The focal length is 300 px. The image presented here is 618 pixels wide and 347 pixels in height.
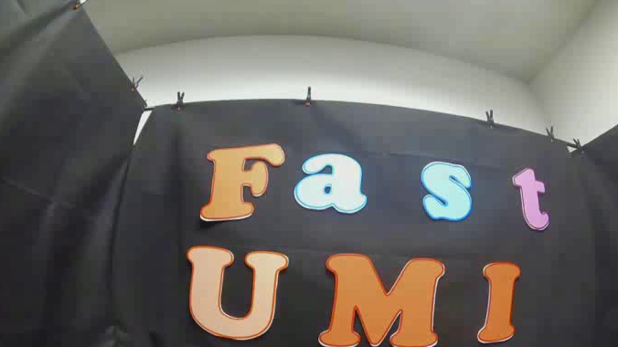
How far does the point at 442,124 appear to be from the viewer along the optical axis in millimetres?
1117

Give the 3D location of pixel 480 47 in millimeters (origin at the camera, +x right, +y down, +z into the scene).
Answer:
(1488, -1414, 2091)

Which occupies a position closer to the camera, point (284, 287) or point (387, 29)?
point (284, 287)

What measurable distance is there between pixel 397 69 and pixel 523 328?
211.9cm

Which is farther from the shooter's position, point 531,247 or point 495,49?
point 495,49

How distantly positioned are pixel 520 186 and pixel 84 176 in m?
1.512

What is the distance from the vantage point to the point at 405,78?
2.115 metres

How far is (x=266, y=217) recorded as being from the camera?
86.8 cm

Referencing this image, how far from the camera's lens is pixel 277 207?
0.888m

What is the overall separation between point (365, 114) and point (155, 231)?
90.2cm

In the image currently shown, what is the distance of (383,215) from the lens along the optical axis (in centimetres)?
86.3

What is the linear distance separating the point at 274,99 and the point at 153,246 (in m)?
0.800

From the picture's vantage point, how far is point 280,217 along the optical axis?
86.7 centimetres

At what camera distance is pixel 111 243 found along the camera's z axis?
0.783 metres

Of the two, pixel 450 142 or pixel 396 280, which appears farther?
pixel 450 142

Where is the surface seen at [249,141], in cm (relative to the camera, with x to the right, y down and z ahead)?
(-21.6, -13.6, 106.6)

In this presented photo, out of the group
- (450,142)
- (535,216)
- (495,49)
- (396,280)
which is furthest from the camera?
(495,49)

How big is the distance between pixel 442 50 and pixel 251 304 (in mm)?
2683

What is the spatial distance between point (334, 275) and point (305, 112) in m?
0.716

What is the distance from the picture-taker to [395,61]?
2.201m

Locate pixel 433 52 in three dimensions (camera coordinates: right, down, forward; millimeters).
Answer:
(1095, -1324, 2314)

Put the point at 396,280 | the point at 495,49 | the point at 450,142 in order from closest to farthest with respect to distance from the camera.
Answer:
the point at 396,280
the point at 450,142
the point at 495,49

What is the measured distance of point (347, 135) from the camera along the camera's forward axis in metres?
1.075
